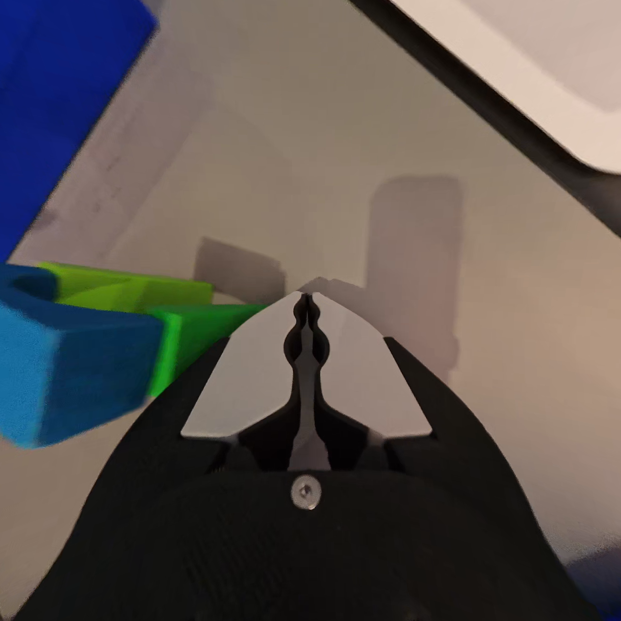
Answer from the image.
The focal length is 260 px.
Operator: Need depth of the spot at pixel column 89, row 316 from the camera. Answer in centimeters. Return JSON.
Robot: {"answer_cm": 6.9}
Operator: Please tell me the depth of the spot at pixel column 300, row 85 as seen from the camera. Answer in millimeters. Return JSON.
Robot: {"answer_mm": 162}
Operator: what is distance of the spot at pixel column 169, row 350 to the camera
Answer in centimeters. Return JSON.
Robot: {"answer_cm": 8.5}
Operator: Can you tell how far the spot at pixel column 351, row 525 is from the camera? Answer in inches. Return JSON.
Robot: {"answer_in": 1.8}
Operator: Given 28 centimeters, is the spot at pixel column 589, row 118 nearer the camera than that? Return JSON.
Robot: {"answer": true}
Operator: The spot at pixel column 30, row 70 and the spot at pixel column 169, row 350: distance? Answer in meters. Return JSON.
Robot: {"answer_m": 0.218}
